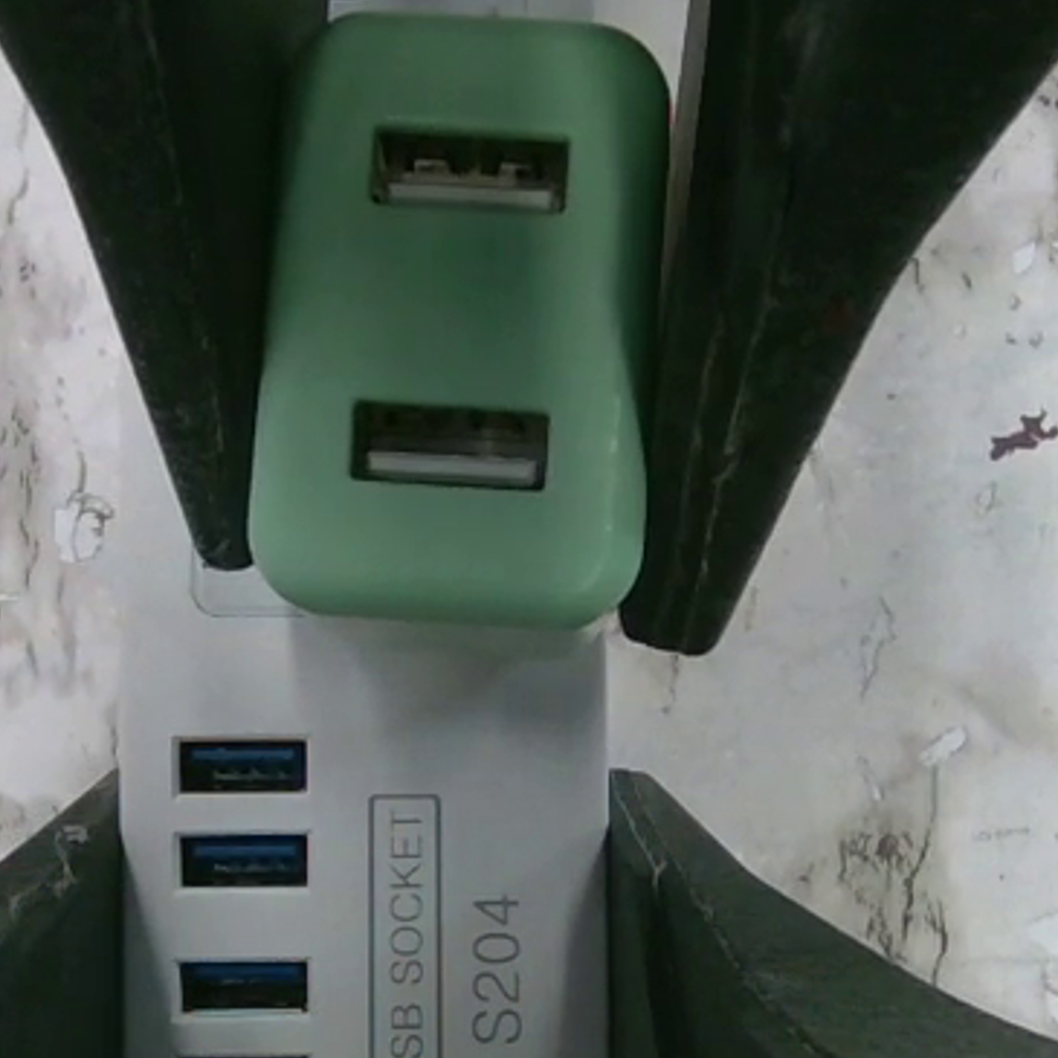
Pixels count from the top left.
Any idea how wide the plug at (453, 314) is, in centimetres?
2.5 cm

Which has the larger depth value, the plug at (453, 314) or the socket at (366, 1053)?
the socket

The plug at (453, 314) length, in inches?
1.5 in

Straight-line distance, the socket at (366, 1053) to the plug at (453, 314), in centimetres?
7.5 cm

